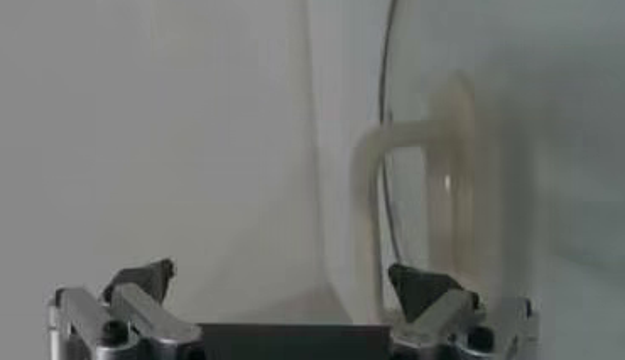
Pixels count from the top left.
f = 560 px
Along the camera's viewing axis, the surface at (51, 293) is 57.1 centimeters out.
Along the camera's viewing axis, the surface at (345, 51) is 42.8 centimeters out.
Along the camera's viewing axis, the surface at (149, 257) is 58.0 centimeters out.
